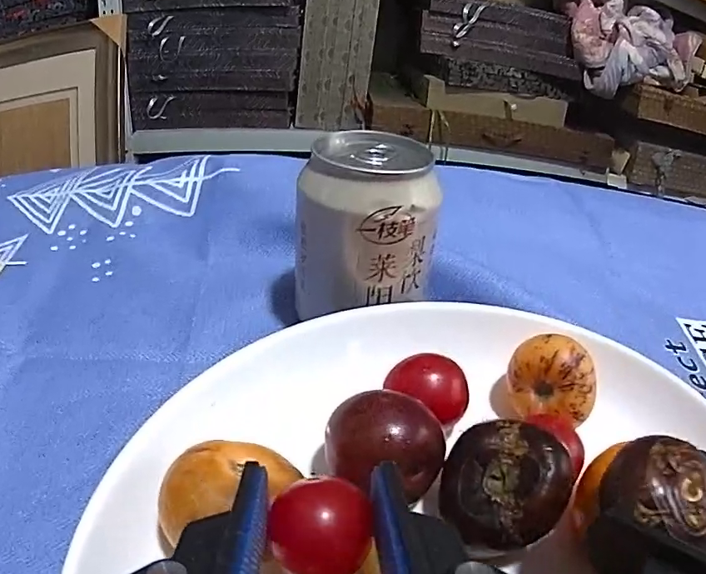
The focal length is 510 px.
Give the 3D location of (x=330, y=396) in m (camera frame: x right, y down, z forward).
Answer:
(-0.009, 0.041, 0.192)

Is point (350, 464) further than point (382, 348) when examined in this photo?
No

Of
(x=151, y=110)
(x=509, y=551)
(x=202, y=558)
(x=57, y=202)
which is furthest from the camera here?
(x=151, y=110)

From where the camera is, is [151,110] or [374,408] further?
[151,110]

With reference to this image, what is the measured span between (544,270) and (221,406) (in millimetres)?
227

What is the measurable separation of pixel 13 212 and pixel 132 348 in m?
0.205

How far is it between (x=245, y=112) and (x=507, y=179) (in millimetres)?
860

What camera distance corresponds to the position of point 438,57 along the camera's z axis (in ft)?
3.497

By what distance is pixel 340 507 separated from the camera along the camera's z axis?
4.38 inches

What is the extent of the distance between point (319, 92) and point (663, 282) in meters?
0.960

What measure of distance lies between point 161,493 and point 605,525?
0.390 feet

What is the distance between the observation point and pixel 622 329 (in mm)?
272

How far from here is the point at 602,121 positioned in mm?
1147

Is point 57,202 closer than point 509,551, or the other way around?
point 509,551

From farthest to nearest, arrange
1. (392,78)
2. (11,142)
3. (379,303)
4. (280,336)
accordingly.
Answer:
(392,78) > (11,142) > (379,303) > (280,336)

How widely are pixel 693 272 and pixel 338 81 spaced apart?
0.940 metres

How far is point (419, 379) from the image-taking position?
18.2 cm

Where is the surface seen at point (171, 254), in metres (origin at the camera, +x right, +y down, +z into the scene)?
(-0.107, -0.021, 0.291)

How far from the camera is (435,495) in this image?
0.520 ft

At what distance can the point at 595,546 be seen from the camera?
10.9 centimetres

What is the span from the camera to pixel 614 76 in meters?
0.967

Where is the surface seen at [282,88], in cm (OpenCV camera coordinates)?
(-15.2, -45.7, 110.5)

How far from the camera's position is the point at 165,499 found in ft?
0.411
